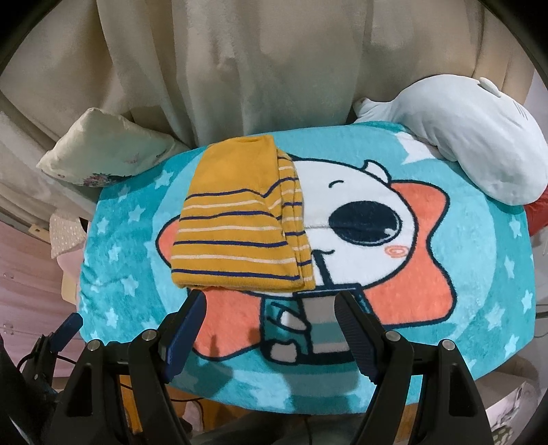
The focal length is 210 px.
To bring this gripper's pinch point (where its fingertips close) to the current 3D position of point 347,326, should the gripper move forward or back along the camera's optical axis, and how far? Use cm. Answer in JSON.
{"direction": "back", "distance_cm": 2.8}

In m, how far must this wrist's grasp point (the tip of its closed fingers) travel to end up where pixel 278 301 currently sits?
0.180

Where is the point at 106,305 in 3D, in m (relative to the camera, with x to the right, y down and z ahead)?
(-0.399, 0.170, 0.371)

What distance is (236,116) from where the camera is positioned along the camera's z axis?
16.56 inches

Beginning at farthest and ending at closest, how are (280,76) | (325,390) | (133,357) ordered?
(280,76), (325,390), (133,357)

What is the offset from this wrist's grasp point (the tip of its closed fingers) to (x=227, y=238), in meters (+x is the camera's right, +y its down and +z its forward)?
(-0.058, -0.031, 0.145)

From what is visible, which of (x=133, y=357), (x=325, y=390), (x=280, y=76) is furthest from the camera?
(x=280, y=76)

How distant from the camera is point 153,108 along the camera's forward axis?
0.354m

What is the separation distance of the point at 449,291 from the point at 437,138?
0.267 m

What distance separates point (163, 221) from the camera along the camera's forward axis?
0.397 meters

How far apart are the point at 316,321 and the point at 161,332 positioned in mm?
239

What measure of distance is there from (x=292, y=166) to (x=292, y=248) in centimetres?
12.7

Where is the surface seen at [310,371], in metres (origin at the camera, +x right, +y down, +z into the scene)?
(0.056, 0.196, 0.252)

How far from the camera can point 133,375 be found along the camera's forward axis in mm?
52

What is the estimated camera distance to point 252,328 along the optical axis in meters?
0.292

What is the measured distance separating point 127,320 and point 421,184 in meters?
0.634

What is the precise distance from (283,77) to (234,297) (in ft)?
1.303

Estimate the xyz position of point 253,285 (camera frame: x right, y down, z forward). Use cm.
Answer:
(-2.2, 6.4, 25.8)

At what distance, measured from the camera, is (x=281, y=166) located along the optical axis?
0.306 meters

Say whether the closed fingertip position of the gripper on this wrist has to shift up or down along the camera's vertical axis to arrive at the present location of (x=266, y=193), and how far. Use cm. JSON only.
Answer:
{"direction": "up", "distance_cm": 9.4}

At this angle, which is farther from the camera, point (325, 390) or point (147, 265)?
point (147, 265)

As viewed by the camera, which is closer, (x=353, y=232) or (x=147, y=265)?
(x=353, y=232)

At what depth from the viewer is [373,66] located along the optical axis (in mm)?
268

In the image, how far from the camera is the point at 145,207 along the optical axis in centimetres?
42.5

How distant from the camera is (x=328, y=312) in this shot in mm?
277

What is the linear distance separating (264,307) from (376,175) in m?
0.287
